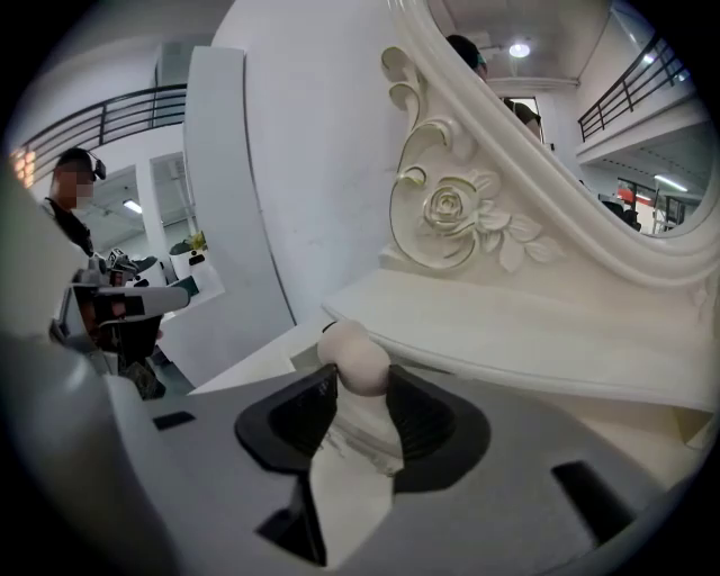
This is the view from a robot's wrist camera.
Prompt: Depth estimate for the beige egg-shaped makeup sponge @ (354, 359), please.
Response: About 0.102 metres.

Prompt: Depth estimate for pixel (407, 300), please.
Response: About 0.187 metres.

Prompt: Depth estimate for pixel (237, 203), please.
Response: About 0.551 metres.

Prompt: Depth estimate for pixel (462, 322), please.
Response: About 0.142 metres.

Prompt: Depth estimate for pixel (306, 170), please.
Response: About 0.375 metres.

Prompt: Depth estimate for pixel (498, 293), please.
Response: About 0.170 metres.

